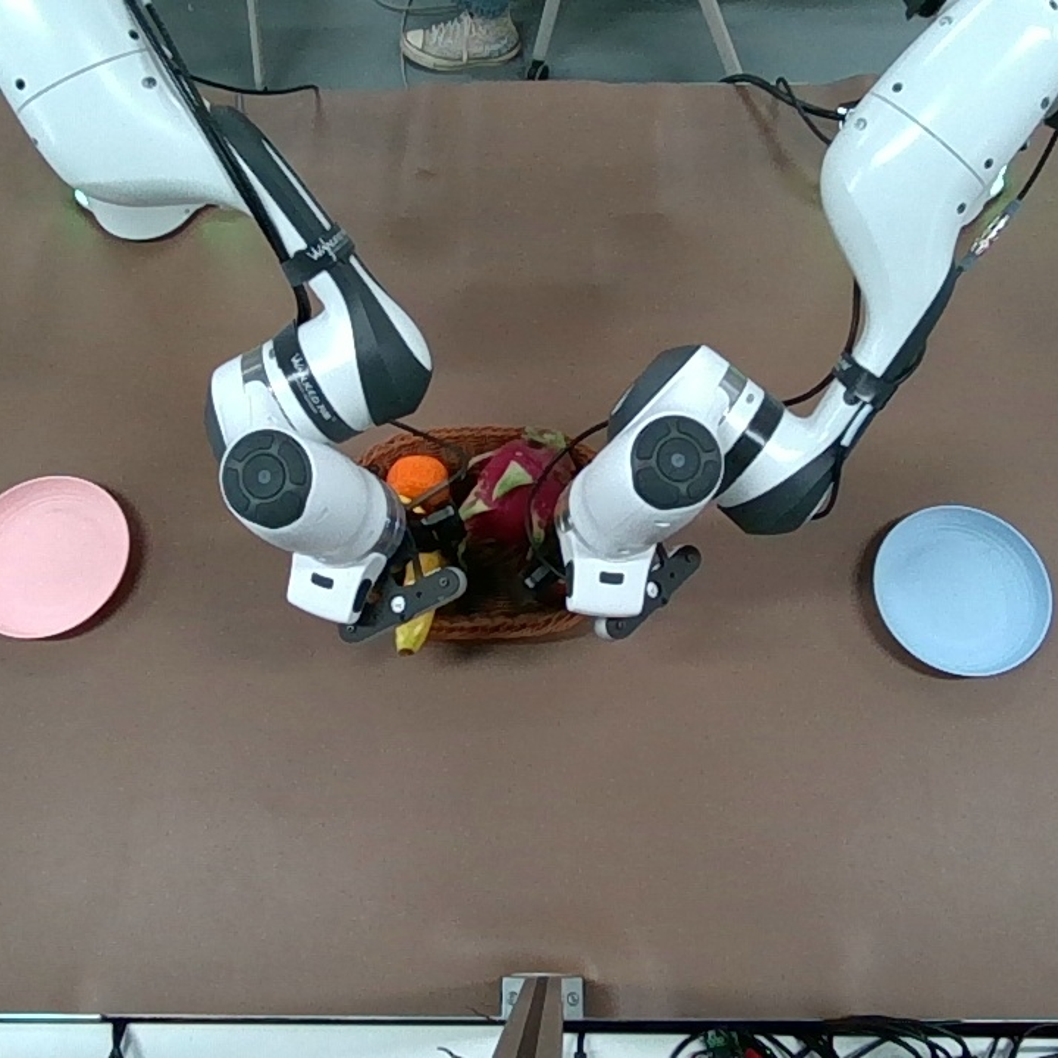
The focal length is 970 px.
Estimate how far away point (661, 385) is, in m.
0.754
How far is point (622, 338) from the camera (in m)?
1.227
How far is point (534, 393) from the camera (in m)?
1.205
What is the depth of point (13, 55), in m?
0.617
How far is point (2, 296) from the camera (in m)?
1.266
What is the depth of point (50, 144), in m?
0.646
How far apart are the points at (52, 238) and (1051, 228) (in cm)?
132.6
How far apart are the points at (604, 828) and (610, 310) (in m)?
0.634
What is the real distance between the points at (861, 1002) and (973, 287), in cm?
86.7
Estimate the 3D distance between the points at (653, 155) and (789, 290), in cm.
27.0
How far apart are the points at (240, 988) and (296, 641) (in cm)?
35.7
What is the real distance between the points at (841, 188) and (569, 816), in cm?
66.8
